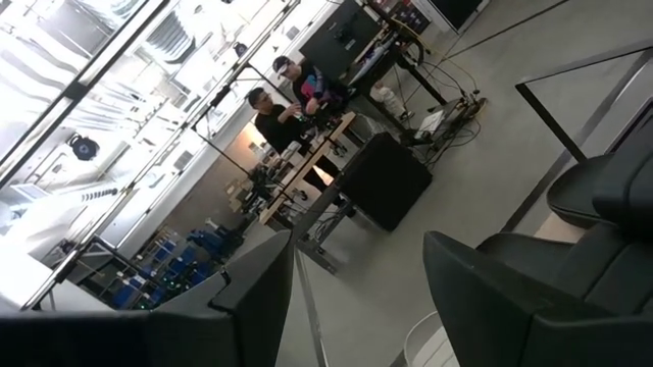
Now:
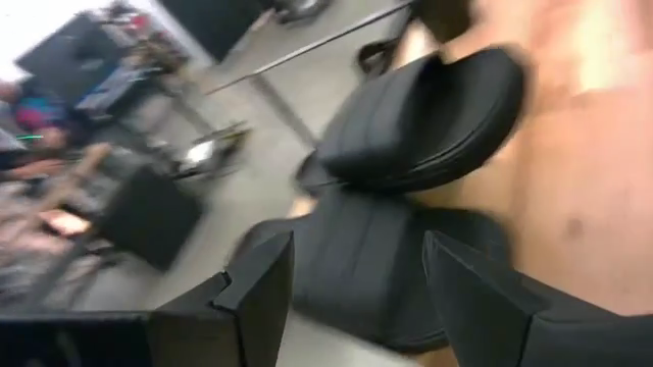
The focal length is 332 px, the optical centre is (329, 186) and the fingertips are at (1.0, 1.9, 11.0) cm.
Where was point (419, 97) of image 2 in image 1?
out of view
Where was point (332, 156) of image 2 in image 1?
[611, 198]
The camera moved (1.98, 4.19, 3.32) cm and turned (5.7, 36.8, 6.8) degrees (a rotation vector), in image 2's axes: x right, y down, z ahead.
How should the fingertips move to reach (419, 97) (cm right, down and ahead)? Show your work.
Same point in image 1: out of view, so can't triangulate
Depth ≈ 22.4 cm
Right of the camera = (x − centre x) × depth ÷ focal length = (419 − 329) × 22.4 ÷ 332 = 6.1 cm
Down from the camera = (y − centre y) × depth ÷ focal length = (97 − 186) × 22.4 ÷ 332 = -6.0 cm
Offset = (right, down, depth) − fingertips = (6.1, -6.0, 22.4) − (1.0, 1.9, 11.0) = (5.1, -7.9, 11.4) cm
Between the fingers? no
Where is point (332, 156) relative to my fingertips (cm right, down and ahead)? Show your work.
Same point in image 1: (611, 198)
Lens distortion: small
With the camera's turn undone = (611, 198) rotated by (-5.7, -36.8, -6.8) degrees = (352, 211)
Shift in y = 211 − 156 = 55 px
Pixels from centre = 211 − 186 = 25 px
Depth = (focal length × move down − pixels from centre × move ahead) ÷ shift = (332 × 4.19 − 25 × 3.32) ÷ 55 = (1391.08 − 83) ÷ 55 = 1308.08 ÷ 55 = 23.8 cm
Right of the camera = (x − centre x) × depth ÷ focal length = (332 − 329) × 23.8 ÷ 332 = 0.2 cm
Down from the camera = (y − centre y) × depth ÷ focal length = (156 − 186) × 23.8 ÷ 332 = -2.2 cm
Offset = (right, down, depth) − fingertips = (0.2, -2.2, 23.8) − (1.0, 1.9, 11.0) = (-0.8, -4.1, 12.8) cm
Between the fingers? no
